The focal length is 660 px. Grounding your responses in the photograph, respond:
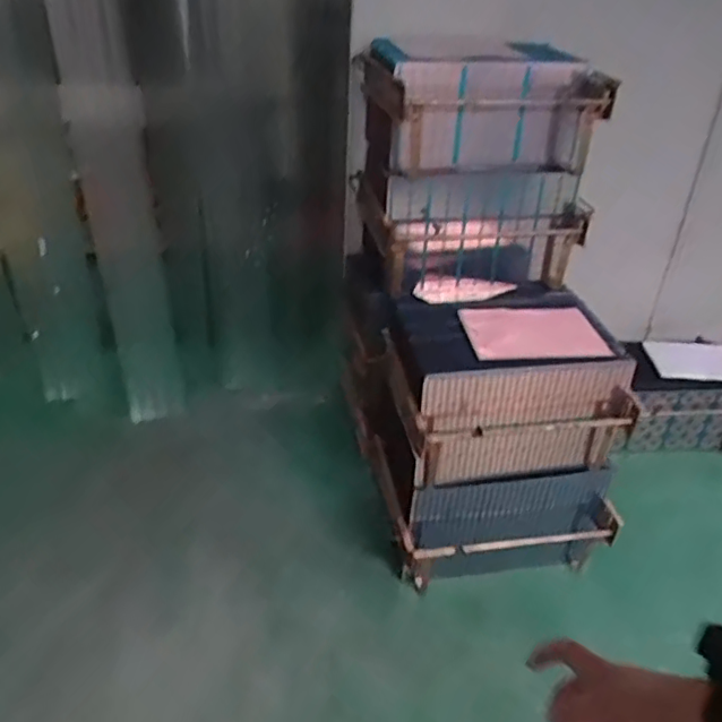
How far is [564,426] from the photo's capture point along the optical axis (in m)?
1.517

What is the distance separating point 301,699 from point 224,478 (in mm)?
895

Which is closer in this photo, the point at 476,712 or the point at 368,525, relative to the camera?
the point at 476,712

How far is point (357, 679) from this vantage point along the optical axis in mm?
1563

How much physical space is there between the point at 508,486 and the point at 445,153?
2.785 ft

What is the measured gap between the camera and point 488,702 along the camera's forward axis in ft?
5.017

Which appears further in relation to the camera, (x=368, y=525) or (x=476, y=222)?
(x=368, y=525)

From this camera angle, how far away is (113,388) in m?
2.136

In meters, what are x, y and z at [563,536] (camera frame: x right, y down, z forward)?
(0.532, 0.464, 1.751)

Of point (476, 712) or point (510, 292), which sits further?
point (510, 292)

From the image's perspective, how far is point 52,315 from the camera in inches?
79.71

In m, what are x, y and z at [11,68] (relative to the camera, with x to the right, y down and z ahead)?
(-0.902, -0.755, 1.716)

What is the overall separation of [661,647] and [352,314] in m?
1.321

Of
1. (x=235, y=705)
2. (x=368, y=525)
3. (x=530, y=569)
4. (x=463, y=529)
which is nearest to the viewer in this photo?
(x=235, y=705)

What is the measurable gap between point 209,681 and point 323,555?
0.628 meters

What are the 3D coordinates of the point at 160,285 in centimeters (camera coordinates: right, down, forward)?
(-61.0, -22.8, 201.7)

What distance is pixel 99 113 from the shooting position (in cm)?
175.3

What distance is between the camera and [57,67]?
169.1 centimetres

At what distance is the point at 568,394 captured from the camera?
4.893 ft

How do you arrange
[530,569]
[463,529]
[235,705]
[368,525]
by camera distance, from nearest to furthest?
[235,705], [463,529], [530,569], [368,525]

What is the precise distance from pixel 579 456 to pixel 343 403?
0.776 m

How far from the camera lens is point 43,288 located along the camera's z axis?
199.3cm

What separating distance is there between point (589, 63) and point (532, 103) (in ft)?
0.582
